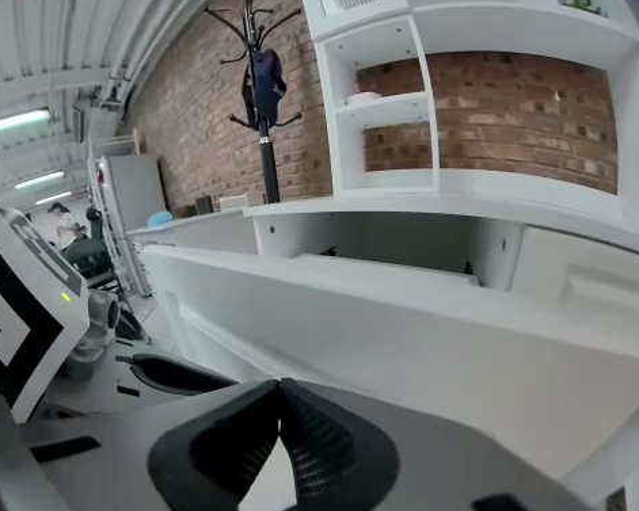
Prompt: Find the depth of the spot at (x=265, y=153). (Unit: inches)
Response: 27.6 in

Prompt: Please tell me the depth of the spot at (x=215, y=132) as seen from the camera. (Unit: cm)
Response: 124.8 cm

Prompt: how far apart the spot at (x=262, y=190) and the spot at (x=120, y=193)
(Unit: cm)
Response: 157.4 cm

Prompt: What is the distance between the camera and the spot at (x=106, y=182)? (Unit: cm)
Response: 133.0 cm

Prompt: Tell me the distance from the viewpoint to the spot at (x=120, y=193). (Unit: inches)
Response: 54.5 in

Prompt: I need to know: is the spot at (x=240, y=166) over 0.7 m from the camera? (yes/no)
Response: Yes

